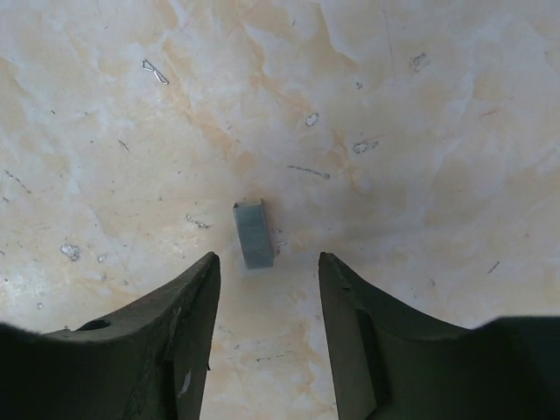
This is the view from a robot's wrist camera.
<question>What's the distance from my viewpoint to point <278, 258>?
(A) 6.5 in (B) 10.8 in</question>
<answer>A</answer>
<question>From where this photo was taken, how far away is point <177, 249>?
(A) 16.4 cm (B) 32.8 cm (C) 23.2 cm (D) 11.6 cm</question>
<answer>A</answer>
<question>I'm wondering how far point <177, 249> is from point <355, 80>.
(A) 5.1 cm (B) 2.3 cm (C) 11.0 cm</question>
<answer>C</answer>
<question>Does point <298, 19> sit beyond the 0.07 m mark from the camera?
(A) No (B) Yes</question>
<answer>B</answer>
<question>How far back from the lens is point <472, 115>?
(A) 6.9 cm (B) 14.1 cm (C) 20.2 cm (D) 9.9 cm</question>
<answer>B</answer>
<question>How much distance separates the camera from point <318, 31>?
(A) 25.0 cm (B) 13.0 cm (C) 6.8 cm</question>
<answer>B</answer>
